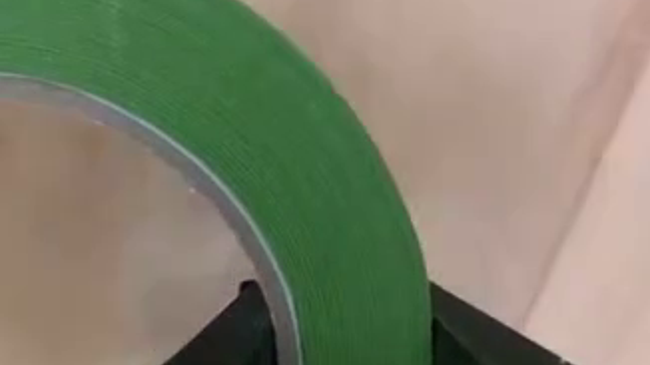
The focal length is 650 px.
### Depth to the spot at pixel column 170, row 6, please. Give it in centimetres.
about 8 cm

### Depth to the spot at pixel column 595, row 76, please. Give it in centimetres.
about 14 cm

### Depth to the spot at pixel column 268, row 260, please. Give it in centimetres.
about 8 cm

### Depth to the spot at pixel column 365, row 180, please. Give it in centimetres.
about 8 cm

